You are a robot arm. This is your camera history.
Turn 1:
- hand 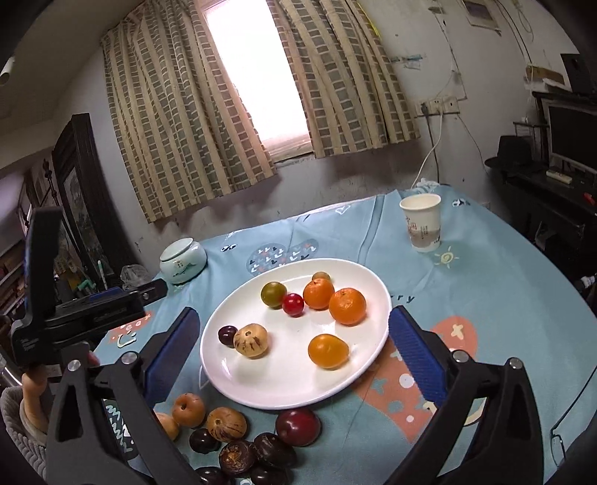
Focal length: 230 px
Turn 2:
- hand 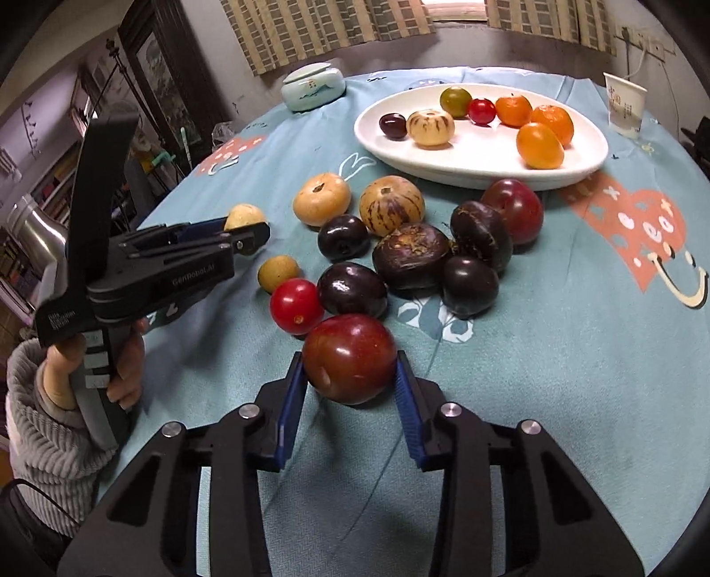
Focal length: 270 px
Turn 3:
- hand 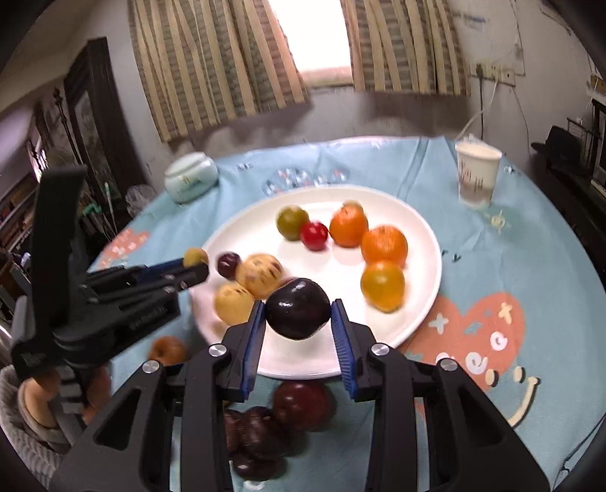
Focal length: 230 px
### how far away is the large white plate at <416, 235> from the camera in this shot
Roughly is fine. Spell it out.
two hundred twenty-four millimetres

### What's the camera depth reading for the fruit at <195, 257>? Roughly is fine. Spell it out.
one hundred ninety-seven millimetres

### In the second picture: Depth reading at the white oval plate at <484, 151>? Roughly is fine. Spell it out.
two hundred three millimetres

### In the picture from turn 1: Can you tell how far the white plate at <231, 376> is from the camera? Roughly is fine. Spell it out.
two hundred thirty-nine millimetres

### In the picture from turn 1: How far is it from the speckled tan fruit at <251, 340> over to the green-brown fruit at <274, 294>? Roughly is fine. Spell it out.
ninety millimetres

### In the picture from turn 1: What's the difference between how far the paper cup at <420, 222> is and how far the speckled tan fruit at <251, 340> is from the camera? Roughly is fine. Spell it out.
sixty-three millimetres

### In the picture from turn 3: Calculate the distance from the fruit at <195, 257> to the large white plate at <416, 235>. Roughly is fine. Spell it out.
two hundred twenty millimetres

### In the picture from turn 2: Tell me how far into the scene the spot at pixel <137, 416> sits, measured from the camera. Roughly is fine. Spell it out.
one hundred forty-seven millimetres

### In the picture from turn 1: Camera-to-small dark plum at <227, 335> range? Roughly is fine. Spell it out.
two hundred eighty-seven millimetres

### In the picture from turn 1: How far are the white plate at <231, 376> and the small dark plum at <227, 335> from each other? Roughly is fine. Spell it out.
sixty-three millimetres

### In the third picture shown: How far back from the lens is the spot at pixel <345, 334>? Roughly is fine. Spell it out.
ninety millimetres

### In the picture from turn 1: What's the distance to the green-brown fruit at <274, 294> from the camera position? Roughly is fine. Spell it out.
three hundred thirty-three millimetres

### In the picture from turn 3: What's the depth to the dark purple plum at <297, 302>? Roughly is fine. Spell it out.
one hundred fifteen millimetres

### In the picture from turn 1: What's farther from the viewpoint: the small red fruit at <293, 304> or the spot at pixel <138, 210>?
the spot at pixel <138, 210>

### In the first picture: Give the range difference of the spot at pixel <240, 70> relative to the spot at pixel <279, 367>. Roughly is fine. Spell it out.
six hundred sixteen millimetres

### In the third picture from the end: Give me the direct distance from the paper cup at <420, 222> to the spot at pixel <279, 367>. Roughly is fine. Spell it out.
two hundred eighty-eight millimetres

